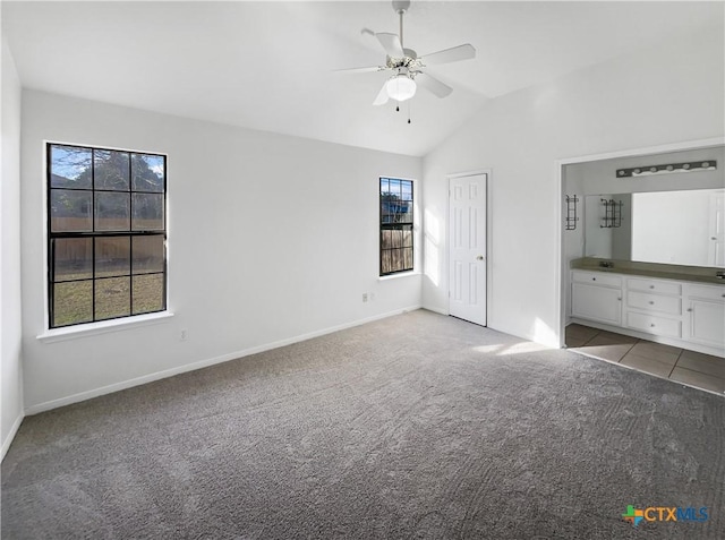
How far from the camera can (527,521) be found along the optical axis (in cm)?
184

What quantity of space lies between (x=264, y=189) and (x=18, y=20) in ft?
7.33

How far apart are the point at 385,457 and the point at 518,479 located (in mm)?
805

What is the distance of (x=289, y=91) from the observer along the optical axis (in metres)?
3.58

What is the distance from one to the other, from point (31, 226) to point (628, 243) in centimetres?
646

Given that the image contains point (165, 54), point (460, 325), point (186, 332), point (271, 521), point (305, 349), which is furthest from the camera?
point (460, 325)

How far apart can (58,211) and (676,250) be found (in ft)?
21.5

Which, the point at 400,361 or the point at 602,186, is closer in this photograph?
the point at 400,361

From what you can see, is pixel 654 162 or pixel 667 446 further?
pixel 654 162

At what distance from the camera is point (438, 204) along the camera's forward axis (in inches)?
222

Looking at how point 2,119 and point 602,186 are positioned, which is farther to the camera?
point 602,186

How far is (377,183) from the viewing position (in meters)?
5.34

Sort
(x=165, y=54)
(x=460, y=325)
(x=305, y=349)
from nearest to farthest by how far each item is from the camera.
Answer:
(x=165, y=54) → (x=305, y=349) → (x=460, y=325)

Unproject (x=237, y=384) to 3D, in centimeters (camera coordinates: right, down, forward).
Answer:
(-120, 109, 340)

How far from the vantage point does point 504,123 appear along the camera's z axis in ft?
15.0

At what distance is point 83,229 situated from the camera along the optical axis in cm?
314

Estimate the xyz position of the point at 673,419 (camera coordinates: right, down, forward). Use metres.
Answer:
(2.37, 1.14, 2.71)

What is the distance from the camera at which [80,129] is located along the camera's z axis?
3.00m

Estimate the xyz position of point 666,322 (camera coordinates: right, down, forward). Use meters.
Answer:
(3.55, 0.61, 4.16)

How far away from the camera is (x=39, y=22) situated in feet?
7.70

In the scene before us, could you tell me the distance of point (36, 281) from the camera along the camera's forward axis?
2.87m

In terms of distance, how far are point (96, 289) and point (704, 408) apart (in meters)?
5.26

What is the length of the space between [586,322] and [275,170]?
15.4ft
